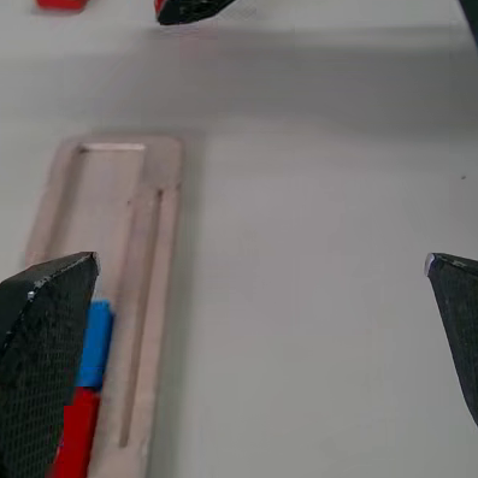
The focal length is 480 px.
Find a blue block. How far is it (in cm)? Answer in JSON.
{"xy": [99, 316], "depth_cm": 17.0}
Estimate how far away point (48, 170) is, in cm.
22.3
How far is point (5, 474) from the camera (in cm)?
6.3
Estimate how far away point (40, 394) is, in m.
0.073
